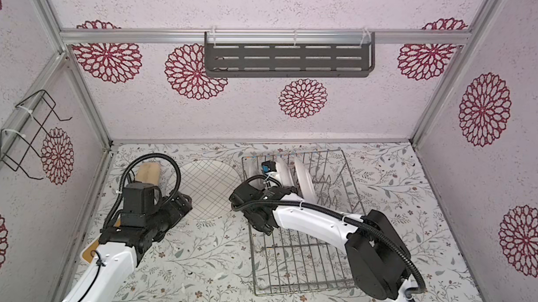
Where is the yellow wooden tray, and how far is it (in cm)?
(86, 254), 89.2 cm
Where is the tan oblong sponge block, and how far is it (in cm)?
(148, 172), 108.9 cm
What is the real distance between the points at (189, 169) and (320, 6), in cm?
64.9
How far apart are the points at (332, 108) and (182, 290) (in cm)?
79.0
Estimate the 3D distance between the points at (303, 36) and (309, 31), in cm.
2.2
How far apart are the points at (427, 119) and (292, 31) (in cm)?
61.7
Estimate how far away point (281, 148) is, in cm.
121.6
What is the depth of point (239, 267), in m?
0.929
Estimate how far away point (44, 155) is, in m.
0.909
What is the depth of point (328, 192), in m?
1.065
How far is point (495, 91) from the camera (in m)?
0.892
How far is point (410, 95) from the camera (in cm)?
113.5
